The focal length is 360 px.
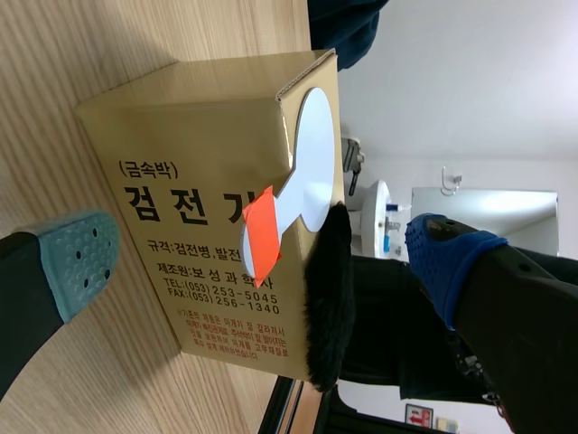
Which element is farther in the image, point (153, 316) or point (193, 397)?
point (193, 397)

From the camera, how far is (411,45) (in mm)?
1386

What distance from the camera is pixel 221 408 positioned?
0.317 metres

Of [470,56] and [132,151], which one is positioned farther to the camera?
[470,56]

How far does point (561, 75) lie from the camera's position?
1436 mm

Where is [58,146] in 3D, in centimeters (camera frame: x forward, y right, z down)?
(15.6, -10.6, -3.0)

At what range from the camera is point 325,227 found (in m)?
0.197

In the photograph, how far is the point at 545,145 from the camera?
202.8cm

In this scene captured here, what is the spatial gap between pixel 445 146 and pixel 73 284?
239.8 cm

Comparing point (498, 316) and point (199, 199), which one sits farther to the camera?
point (199, 199)

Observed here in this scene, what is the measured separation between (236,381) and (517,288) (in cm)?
32.0

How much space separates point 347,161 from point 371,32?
58.55 inches

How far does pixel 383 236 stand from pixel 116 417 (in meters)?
2.332

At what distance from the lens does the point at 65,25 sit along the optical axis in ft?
0.509

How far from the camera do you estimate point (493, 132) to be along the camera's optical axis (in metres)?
1.971

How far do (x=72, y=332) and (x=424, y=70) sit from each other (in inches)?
65.31

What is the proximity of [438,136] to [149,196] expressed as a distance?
219.5 centimetres

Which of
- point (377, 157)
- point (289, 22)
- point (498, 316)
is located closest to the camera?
point (498, 316)

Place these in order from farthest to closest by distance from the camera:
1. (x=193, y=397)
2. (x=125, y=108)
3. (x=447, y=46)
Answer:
(x=447, y=46) → (x=193, y=397) → (x=125, y=108)

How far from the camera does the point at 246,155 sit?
144 millimetres

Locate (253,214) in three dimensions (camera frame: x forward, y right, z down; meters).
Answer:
(0.114, -0.013, 0.000)

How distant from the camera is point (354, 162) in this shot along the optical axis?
2345 millimetres

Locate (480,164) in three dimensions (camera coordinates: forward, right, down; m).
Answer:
(2.357, 1.254, -0.342)
